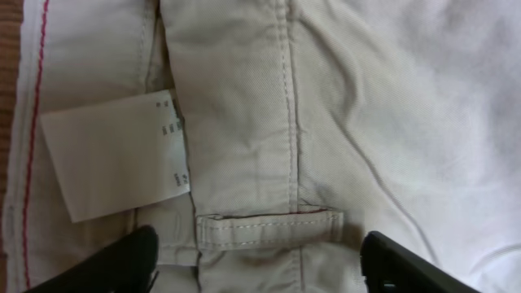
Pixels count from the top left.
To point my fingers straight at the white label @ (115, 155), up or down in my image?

up

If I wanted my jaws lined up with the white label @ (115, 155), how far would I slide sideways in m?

0.049 m to the left

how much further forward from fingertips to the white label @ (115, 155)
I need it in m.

0.008 m

